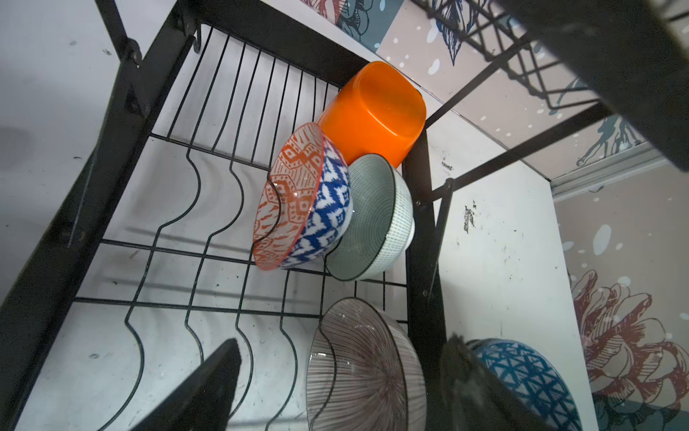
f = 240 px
Looking at this shot, is the grey-patterned bowl at pixel (364, 376) on the left side of the fingertips? True or false? false
Which is it in the photo: is the blue-patterned bowl at pixel (513, 361) to the left or to the right of the grey-patterned bowl at pixel (364, 376)? right
